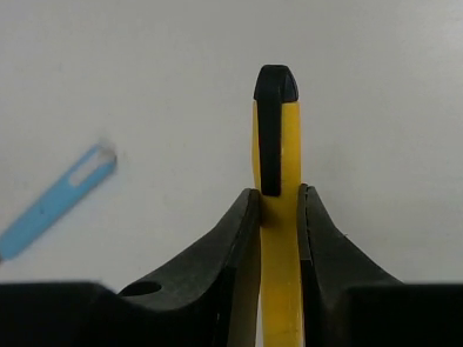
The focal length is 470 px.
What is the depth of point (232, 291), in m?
0.08
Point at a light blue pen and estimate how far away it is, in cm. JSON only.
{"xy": [96, 164], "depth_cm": 29.6}
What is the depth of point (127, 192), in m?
0.30
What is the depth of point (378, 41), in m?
0.25
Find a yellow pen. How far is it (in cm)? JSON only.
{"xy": [276, 128], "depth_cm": 13.4}
